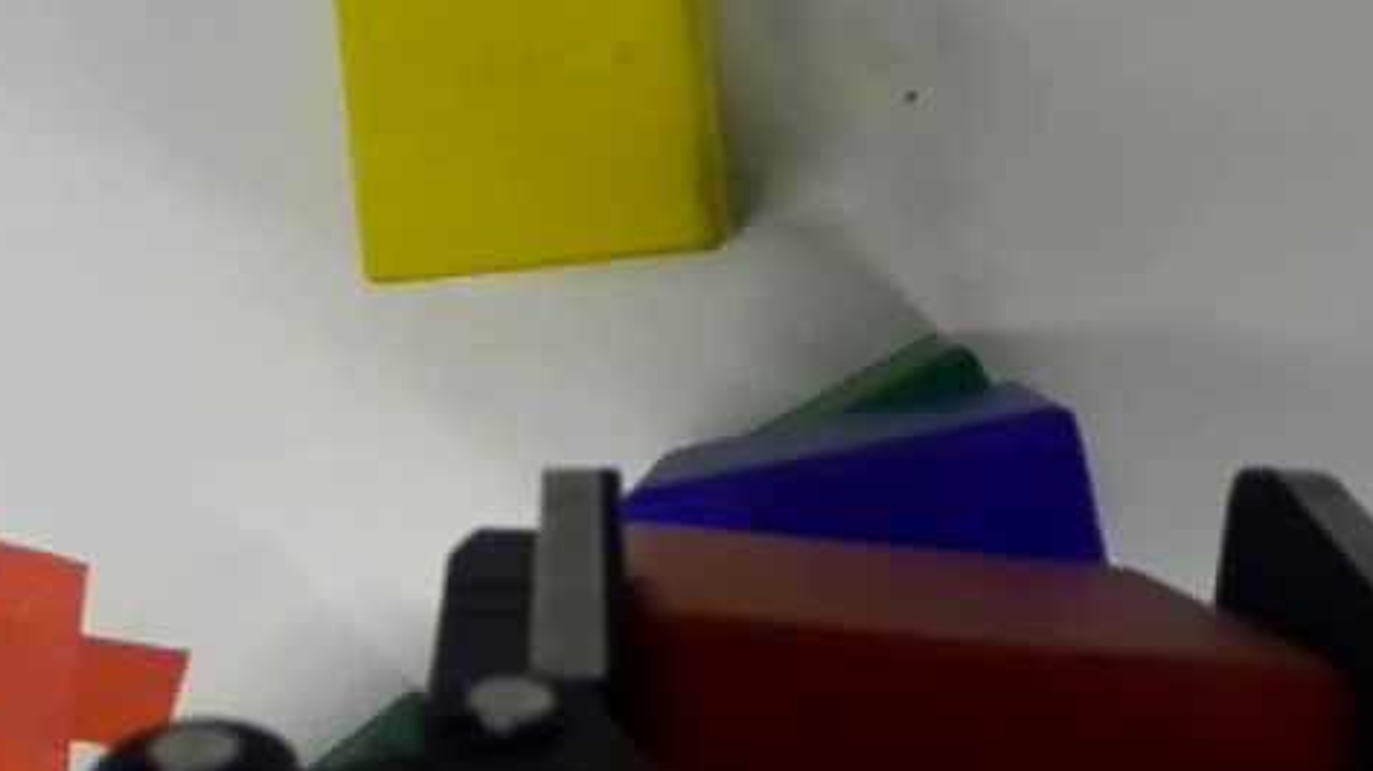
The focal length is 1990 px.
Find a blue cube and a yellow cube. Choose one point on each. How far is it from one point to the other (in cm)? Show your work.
Blue cube: pixel (958, 478), depth ~ 21.3 cm
Yellow cube: pixel (519, 13), depth ~ 26.6 cm
Difference across the image ~ 7.5 cm
Depth difference = 26.6 - 21.3 = 5.3 cm
Total distance = sqrt(difference across the image**2 + depth difference**2) = sqrt(7.5**2 + 5.3**2) = 9.2 cm
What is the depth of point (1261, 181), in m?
0.301
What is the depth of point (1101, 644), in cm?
14.3
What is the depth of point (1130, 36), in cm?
30.3
